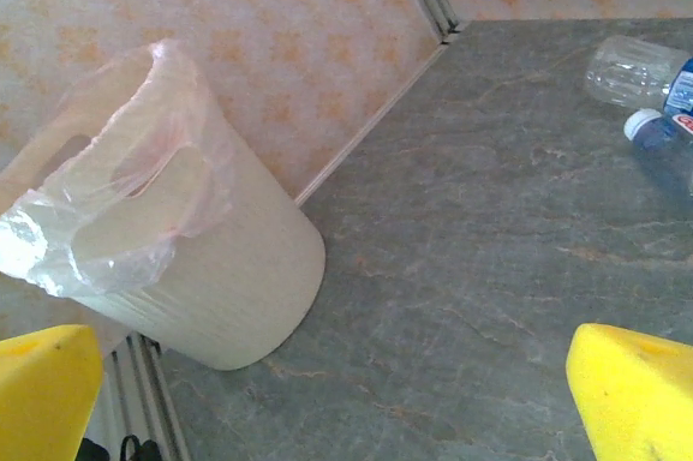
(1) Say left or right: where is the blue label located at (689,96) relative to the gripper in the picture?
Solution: right
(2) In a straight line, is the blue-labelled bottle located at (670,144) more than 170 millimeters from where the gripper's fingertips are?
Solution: yes
